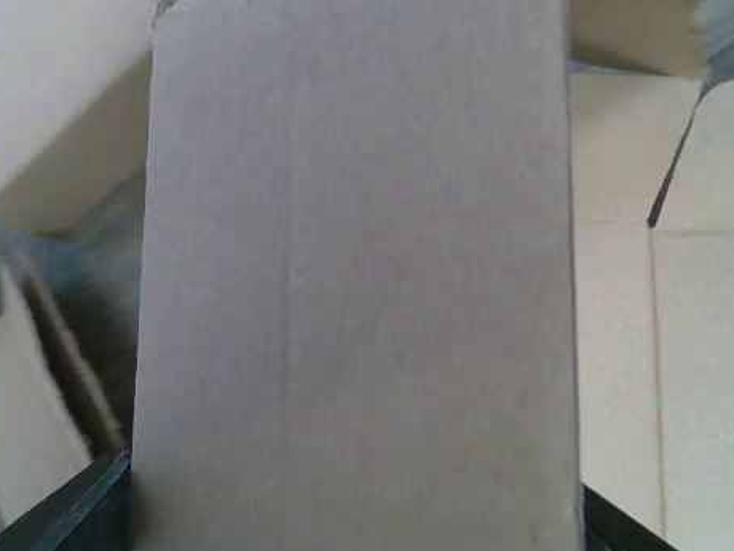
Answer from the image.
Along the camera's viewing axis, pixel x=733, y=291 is 25 centimeters out.
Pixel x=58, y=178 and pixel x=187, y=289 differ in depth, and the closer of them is pixel x=187, y=289.
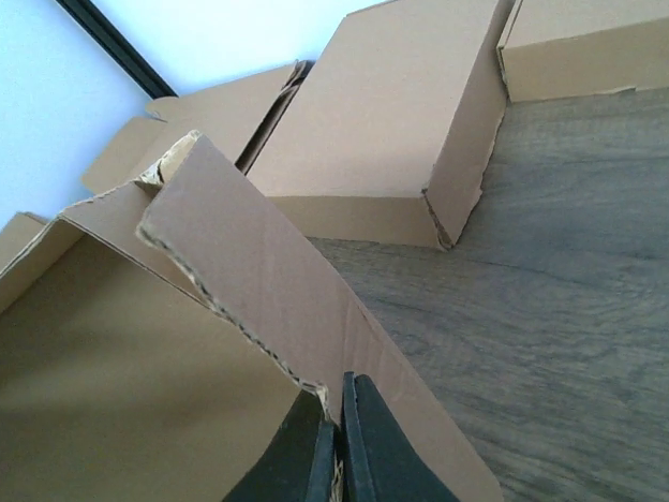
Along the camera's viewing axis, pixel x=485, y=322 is 26 centimeters out.
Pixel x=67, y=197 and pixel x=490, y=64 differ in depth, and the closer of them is pixel x=490, y=64.
